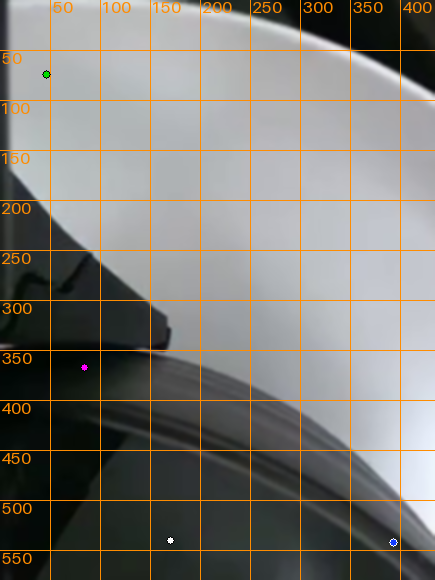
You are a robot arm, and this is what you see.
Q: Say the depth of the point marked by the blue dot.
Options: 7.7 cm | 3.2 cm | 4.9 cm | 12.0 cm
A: 7.7 cm
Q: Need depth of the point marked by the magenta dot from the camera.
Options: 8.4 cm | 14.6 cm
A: 8.4 cm
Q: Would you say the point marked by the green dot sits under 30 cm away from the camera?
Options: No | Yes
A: Yes
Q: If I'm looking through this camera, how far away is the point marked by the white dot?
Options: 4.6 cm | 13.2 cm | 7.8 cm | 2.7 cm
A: 13.2 cm
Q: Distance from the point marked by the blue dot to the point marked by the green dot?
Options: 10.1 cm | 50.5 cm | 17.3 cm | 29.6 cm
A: 10.1 cm
